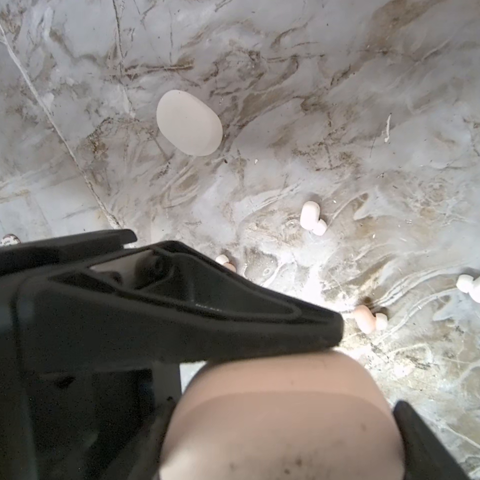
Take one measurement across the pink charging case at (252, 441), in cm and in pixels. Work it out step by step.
Physical size ~ 5.7 cm
Edge pixels: (164, 441), (401, 441)
Size in pixels = 401 - 164 = 237 px
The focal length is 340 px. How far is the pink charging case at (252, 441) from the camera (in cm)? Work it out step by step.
Depth = focal length * physical size / size in pixels = 340 * 5.7 / 237 = 8.2 cm
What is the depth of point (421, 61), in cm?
23.8
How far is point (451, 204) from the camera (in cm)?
24.4
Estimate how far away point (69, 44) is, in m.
0.347
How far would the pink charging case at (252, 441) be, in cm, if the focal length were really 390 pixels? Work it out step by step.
Depth = focal length * physical size / size in pixels = 390 * 5.7 / 237 = 9.4 cm
